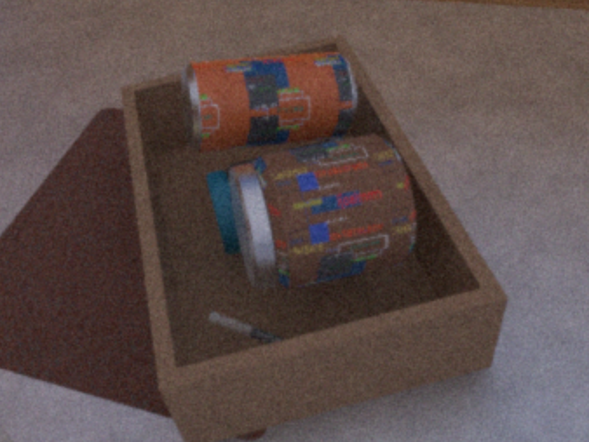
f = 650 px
In this image, the depth of the pen at (x=244, y=329) is roughly 45 centimeters.
Point (x=471, y=244) has a depth from the camera of 40 centimeters.
The scene depth at the can at (x=267, y=100) is 46 centimeters.
Between the can at (x=267, y=100) and the pen at (x=244, y=329), the distance is 16 centimeters.
